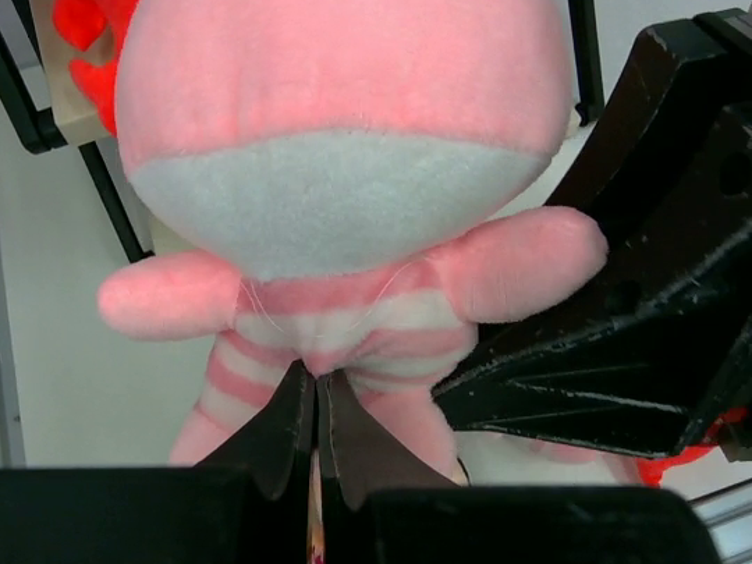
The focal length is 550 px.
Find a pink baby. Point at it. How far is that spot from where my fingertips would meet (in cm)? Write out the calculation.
Where the fingertips would meet: at (316, 376), depth ≈ 14.9 cm
Pink baby: at (329, 127), depth ≈ 10.3 cm
Forward = object depth - fingertip depth = 10.3 - 14.9 = -4.6 cm
Right of the fingertips ≈ 0.2 cm
Down from the fingertips ≈ -5.3 cm
Distance = √(forward² + right² + down²) = √((-4.6)² + 0.2² + (-5.3)²) = 7.0 cm
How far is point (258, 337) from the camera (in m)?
0.137
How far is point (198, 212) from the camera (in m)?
0.114
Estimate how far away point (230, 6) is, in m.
0.100
